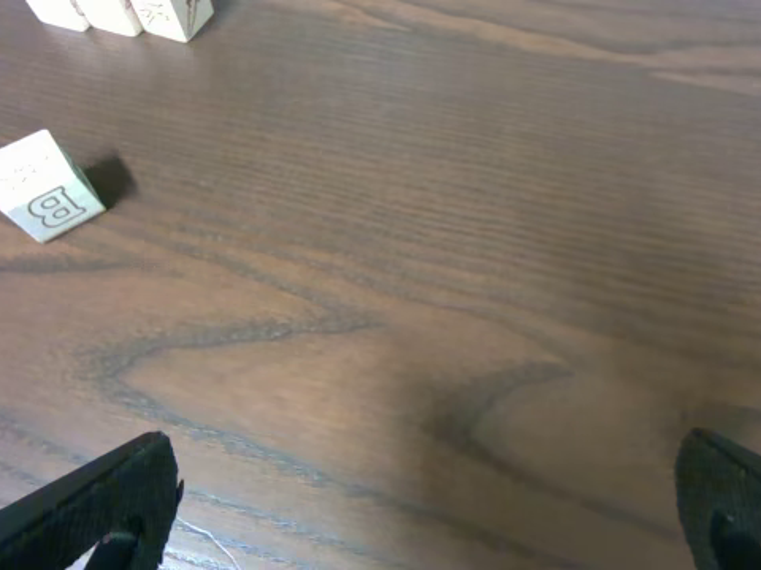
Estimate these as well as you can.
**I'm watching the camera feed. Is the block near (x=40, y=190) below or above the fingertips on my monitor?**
above

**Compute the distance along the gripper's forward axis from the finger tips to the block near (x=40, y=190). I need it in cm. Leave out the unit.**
13.2

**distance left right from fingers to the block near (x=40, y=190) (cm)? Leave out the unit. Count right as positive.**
-15.5

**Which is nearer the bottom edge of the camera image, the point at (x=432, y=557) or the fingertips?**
the point at (x=432, y=557)

